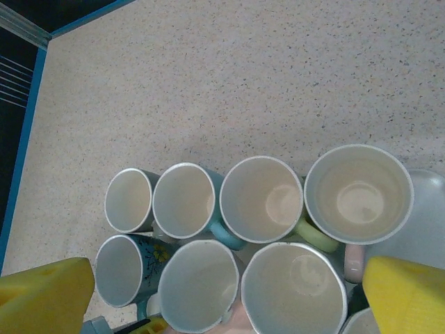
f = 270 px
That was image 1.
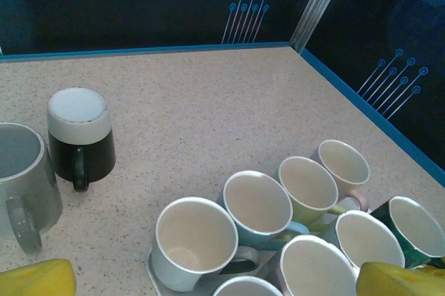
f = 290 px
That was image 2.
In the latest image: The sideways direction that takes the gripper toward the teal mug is right.
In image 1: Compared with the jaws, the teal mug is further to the left in the image.
